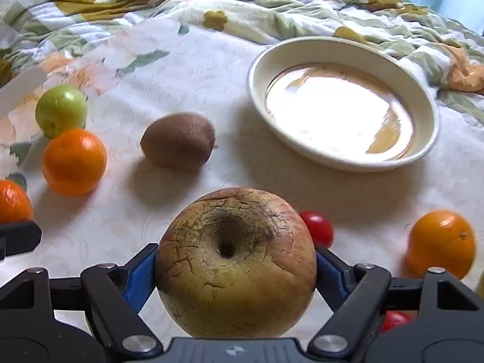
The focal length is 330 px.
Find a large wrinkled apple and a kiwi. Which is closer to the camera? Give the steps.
Large wrinkled apple: at (236, 262), depth ≈ 10.6 cm
Kiwi: at (179, 140), depth ≈ 24.8 cm
Depths: 10.6 < 24.8
Closer: large wrinkled apple
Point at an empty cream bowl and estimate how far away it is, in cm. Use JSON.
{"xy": [343, 44], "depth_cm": 34.8}
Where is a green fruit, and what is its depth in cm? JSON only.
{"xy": [61, 111], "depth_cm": 27.0}
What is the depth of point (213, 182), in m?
0.266
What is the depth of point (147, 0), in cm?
89.6
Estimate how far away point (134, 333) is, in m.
0.061
